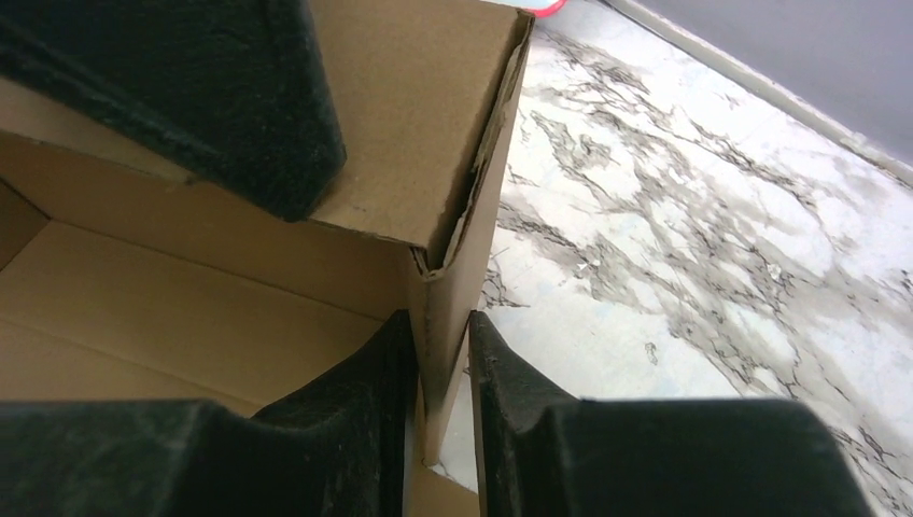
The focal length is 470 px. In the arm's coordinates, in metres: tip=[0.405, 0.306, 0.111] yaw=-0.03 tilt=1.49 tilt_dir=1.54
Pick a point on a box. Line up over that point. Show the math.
Box: at (179, 263)
Spot straight below the gripper: (442, 320)
Error right in the image: about -0.147 m
Error up in the image: about 0.079 m
Image right, in the arm's axes = (cos(yaw), sin(yaw)) = (cos(-0.03), sin(-0.03)) = (1.000, -0.030)
Image up, in the arm's axes = (-sin(yaw), cos(yaw)) = (0.030, 1.000)
Move = error right * image right + error up * image up = -0.147 * (1.000, -0.030) + 0.079 * (0.030, 1.000) = (-0.145, 0.083) m
Goal = tip + move = (0.405, 0.306) + (-0.145, 0.083) = (0.260, 0.389) m
Distance to move = sqrt((-0.145)^2 + 0.083^2) = 0.167 m
Lined up before the move (within 0.02 m)? 0.167 >= 0.02, so no
